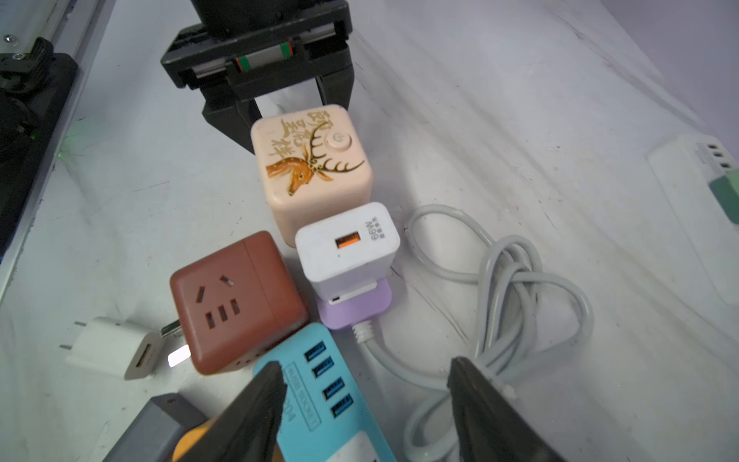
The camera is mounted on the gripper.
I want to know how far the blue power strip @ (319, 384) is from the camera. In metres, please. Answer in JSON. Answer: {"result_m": 0.151}
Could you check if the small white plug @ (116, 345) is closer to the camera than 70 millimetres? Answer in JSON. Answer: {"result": false}
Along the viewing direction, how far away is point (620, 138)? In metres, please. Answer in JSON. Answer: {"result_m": 0.303}
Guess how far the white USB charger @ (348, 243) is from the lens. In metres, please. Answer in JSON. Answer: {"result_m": 0.136}
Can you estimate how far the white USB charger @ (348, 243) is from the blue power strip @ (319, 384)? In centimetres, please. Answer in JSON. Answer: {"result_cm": 8.1}
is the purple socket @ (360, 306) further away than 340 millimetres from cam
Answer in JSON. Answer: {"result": false}
